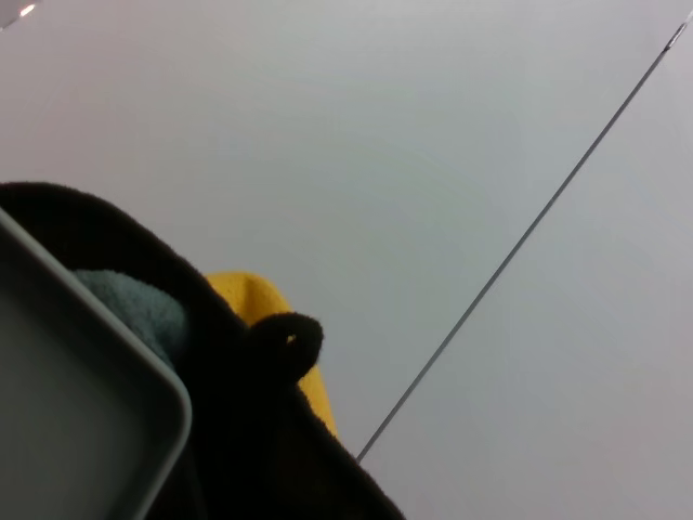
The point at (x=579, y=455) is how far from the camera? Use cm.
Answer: 56.4 cm
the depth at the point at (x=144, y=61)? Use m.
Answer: 0.432 m
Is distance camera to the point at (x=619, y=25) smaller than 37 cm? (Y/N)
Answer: N
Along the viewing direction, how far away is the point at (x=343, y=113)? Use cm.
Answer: 48.1 cm
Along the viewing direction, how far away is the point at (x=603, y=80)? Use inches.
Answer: 22.3 in
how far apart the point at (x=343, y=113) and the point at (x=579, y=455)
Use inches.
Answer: 13.7 in
